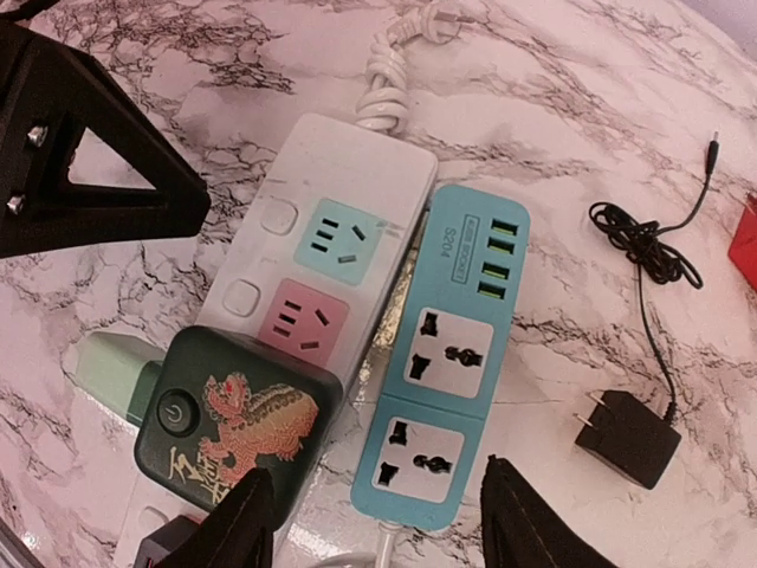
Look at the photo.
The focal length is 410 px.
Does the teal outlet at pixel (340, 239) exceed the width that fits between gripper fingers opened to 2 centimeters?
Yes
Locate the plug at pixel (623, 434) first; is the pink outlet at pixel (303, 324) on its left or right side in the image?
left
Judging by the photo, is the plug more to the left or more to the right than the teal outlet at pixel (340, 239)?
right
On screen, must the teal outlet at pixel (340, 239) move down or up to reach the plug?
down
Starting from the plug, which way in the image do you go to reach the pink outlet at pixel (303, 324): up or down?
up
